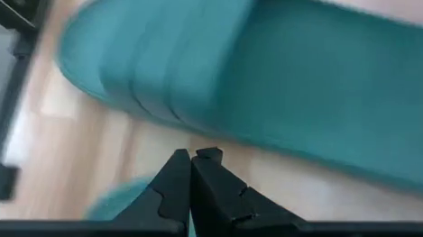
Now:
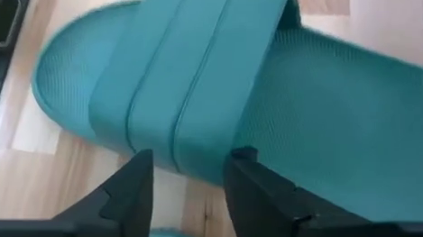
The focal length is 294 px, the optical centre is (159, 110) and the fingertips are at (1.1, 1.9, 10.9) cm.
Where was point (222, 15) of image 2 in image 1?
out of view
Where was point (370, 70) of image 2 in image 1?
[363, 28]
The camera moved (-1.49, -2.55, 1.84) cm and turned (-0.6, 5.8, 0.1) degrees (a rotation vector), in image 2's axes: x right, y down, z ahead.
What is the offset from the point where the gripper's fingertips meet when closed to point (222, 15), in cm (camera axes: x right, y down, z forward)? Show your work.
In image 1: out of view, so can't triangulate
Estimated depth ≈ 12.9 cm
Right of the camera = (x - centre x) · depth / focal length = (222 - 159) · 12.9 / 294 = 2.8 cm
Down from the camera = (y - centre y) · depth / focal length = (15 - 110) · 12.9 / 294 = -4.2 cm
From the fingertips = (right, down, depth) - fingertips = (2.8, -4.2, 12.9) - (1.1, 1.9, 10.9) = (1.7, -6.1, 2.0) cm
Would the fingertips close on that exact spot? no
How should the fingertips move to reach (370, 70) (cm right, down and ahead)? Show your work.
In image 1: (363, 28)
Lens distortion: small
Corrected for the turn = (363, 28) rotated by (0.6, -5.8, -0.1) degrees = (322, 29)
Parallax in x = 322 - 370 = -48 px
Pixels from centre = 322 - 159 = 163 px
Depth = (focal length · move right - pixels from centre · move ahead) / parallax = (294 · (-1.49) - 163 · 1.84) / (-48) = (-438.06 - 299.92) / (-48) = -737.98 / (-48) = 15.4 cm
Right of the camera = (x - centre x) · depth / focal length = (370 - 159) · 15.4 / 294 = 11.1 cm
Down from the camera = (y - centre y) · depth / focal length = (70 - 110) · 15.4 / 294 = -2.1 cm
From the fingertips = (right, down, depth) - fingertips = (11.1, -2.1, 15.4) - (1.1, 1.9, 10.9) = (10.0, -4.0, 4.5) cm
Would the fingertips close on that exact spot? no
